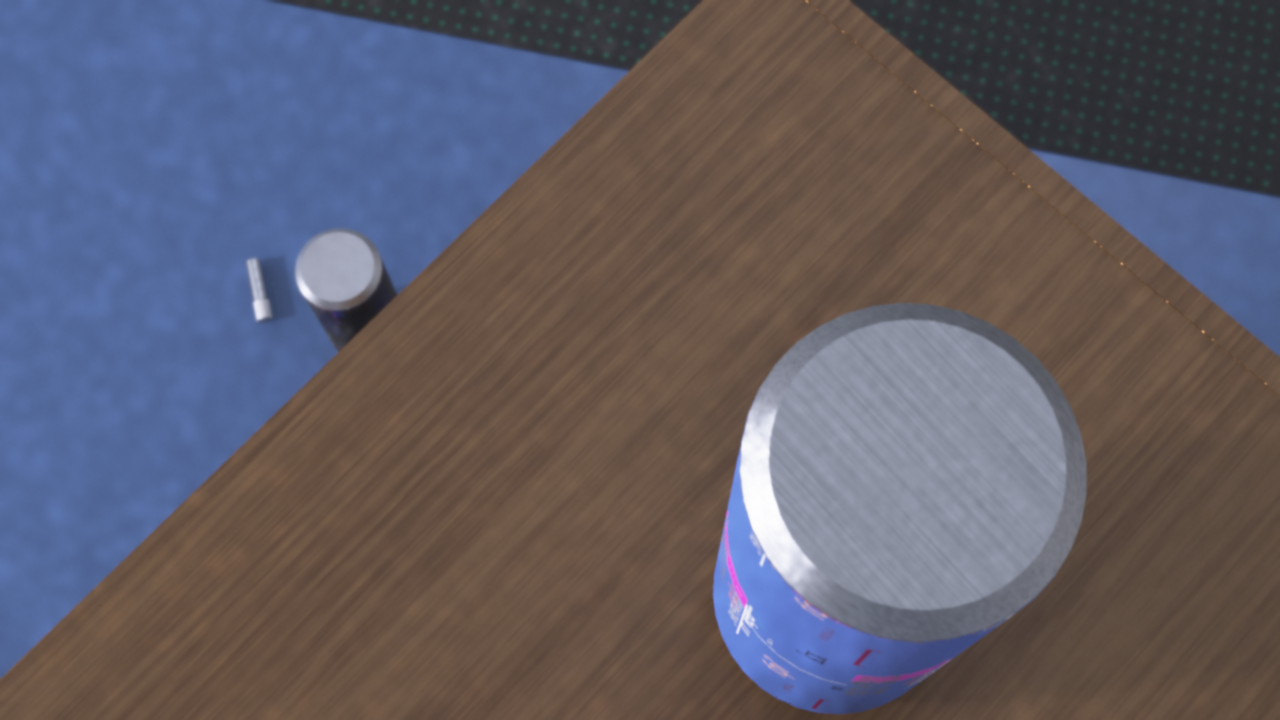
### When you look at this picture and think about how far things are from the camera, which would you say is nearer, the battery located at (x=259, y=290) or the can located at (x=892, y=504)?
The can.

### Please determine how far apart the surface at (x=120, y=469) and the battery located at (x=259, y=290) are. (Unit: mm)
Approx. 151mm.

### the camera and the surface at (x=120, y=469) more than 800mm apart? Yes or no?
Yes.

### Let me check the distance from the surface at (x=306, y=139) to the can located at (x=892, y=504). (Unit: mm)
Approx. 1038mm.

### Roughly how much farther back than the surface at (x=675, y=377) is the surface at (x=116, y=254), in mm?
Approx. 818mm.

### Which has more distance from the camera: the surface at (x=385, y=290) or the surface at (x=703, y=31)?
The surface at (x=385, y=290).

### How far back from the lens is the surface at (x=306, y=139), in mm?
Approx. 1251mm.

